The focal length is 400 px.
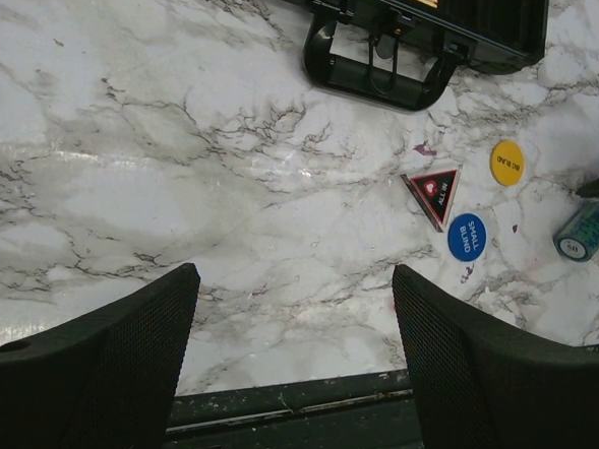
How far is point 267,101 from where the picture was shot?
1.033ft

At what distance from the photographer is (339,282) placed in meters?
0.344

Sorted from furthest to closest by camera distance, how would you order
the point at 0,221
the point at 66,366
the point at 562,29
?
the point at 562,29
the point at 0,221
the point at 66,366

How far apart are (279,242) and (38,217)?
0.165 meters

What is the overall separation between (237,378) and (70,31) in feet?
0.887

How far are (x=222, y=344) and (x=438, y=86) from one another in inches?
11.22

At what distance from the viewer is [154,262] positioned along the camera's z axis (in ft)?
0.937

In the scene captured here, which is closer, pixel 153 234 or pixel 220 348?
pixel 153 234

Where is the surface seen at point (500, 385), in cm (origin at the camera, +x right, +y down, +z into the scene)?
(3.3, 2.7, 6.4)

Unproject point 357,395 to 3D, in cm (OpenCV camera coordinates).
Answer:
(5.2, 15.4, 35.6)

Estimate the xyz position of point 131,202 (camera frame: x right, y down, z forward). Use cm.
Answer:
(-11.6, -1.5, 27.9)

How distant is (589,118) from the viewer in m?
0.474

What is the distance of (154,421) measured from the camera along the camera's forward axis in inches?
4.34

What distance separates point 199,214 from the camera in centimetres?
29.7

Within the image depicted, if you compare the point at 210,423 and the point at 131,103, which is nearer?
the point at 131,103

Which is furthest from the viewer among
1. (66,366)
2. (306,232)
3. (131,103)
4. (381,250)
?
(381,250)

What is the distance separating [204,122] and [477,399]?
0.882 feet

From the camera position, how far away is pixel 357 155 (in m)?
0.347

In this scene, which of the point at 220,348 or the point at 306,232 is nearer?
the point at 220,348

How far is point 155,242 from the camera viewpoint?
285 millimetres

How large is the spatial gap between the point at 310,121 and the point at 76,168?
176 millimetres

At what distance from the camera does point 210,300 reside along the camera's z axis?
0.988 feet

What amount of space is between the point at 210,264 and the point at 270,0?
0.212 m
